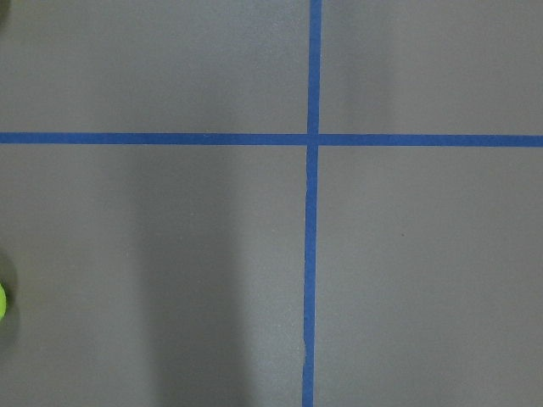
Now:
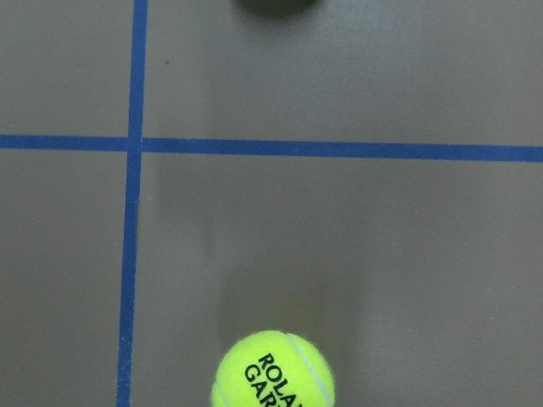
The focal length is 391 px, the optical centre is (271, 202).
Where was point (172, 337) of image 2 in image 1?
out of view
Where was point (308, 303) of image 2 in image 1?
[6, 250]
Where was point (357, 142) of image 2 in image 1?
[33, 132]
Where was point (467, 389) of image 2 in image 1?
[119, 306]
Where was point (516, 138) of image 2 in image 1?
[142, 127]
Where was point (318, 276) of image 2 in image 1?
[12, 230]
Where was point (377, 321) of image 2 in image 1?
[55, 261]
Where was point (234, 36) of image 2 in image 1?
out of view
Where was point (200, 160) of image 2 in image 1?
out of view
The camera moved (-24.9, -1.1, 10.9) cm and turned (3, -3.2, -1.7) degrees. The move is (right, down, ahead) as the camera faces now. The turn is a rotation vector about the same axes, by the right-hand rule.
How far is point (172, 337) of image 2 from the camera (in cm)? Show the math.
Match in image 1: out of view, so can't triangulate
Depth by eye ≈ 26.8 cm
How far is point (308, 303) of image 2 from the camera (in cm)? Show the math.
Match in image 1: (6, 250)
Lens distortion: small
Without the rotation = (6, 250) rotated by (-3, 3.2, 1.7) degrees = (33, 261)
Parallax in x = 33 − 308 = -275 px
Pixels from centre = 33 − 271 = -238 px
Depth = (focal length × move right − pixels from centre × move ahead) ÷ parallax = (391 × (-24.9) − (-238) × 10.9) ÷ (-275) = (-9735.9 − (-2594.2)) ÷ (-275) = -7141.7 ÷ (-275) = 26.0 cm
